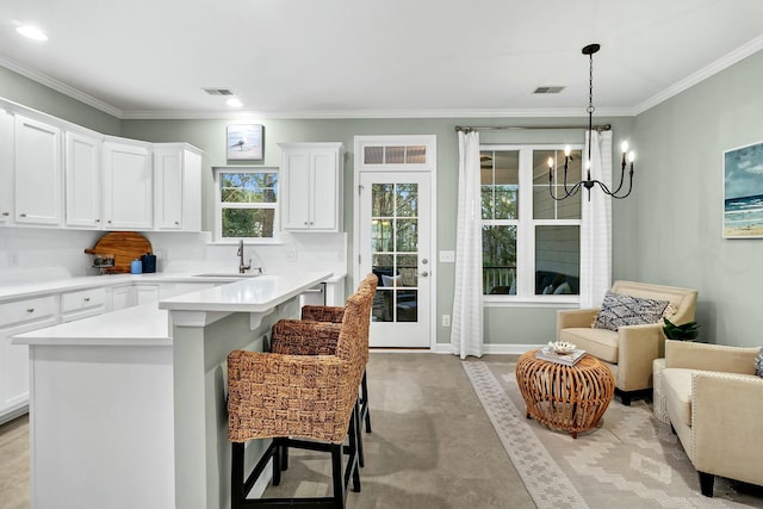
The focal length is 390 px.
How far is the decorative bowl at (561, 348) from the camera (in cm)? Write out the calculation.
Endpoints: (548, 345), (575, 347)
Actual size ≈ 18.6 cm
Size in pixels = √((575 − 548)² + (347 − 345)²) = 27 px
Depth = focal length × actual size / size in pixels = 390 × 18.6 / 27 = 268.7 cm
